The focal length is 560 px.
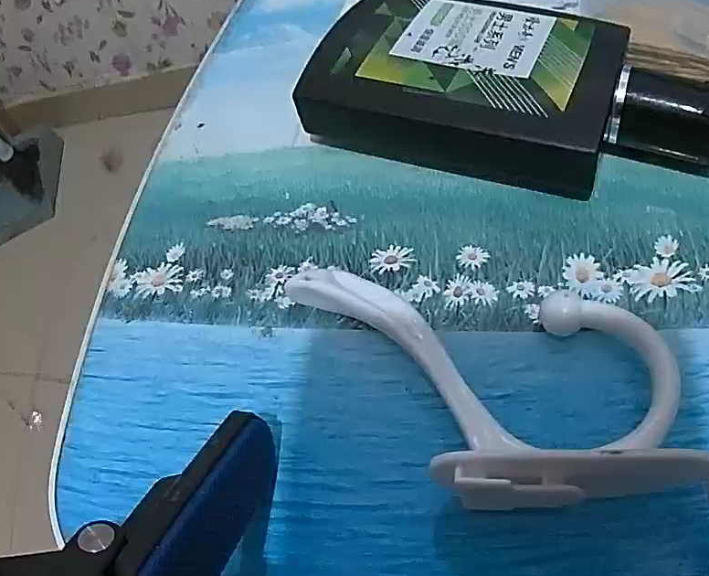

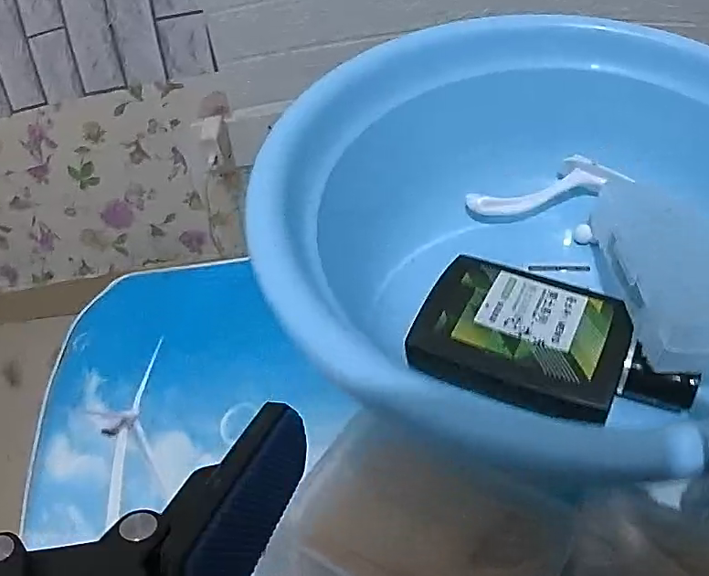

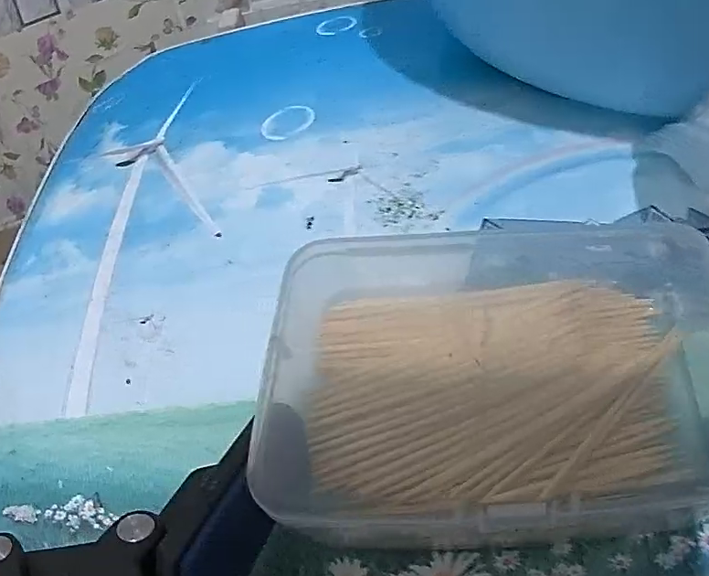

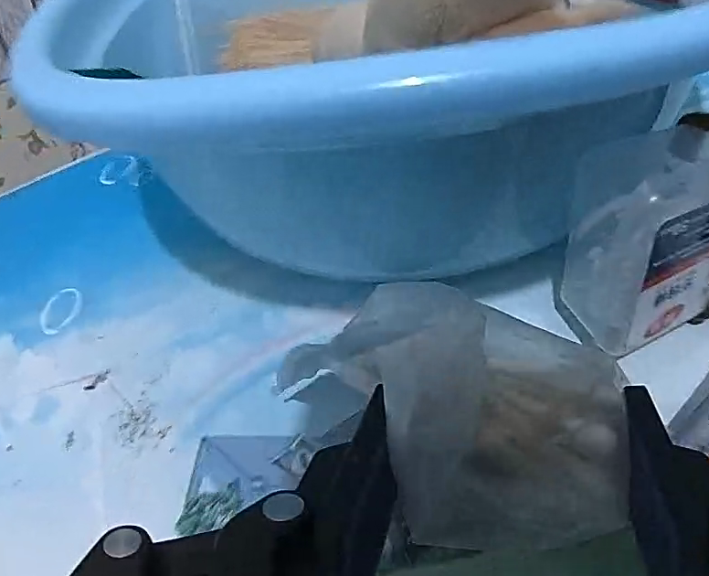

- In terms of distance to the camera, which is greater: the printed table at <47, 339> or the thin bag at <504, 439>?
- The printed table.
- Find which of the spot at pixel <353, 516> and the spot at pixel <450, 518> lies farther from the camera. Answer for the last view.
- The spot at pixel <450, 518>.
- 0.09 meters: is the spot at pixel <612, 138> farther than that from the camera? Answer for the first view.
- Yes.
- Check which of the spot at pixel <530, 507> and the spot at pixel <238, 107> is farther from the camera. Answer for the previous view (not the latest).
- The spot at pixel <238, 107>.
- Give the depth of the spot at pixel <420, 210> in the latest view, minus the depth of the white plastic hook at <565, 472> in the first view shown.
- 0.023 meters.
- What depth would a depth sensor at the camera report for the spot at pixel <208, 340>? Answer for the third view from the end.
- 0.281 meters.
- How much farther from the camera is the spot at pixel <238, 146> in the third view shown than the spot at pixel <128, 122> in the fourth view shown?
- 0.120 meters.
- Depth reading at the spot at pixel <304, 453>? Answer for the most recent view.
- 0.147 meters.
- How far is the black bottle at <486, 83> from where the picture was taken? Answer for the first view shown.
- 0.137 meters.
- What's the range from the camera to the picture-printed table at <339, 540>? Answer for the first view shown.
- 0.110 meters.
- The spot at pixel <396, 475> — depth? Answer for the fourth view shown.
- 0.108 meters.
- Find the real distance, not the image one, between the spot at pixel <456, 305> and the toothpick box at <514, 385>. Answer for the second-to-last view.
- 0.019 meters.
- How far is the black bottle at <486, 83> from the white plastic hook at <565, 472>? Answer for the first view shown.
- 0.098 meters.
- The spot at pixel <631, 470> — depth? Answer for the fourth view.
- 0.095 meters.
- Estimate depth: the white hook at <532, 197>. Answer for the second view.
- 0.291 meters.
